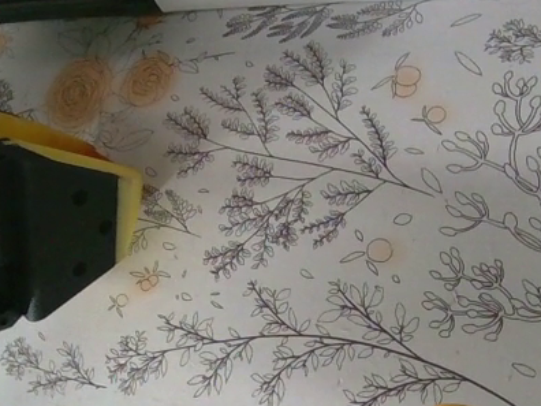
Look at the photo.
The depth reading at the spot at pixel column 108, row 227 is 7.5 inches.
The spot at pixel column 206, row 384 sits 7.8 inches from the camera.
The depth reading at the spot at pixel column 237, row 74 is 9.4 inches.
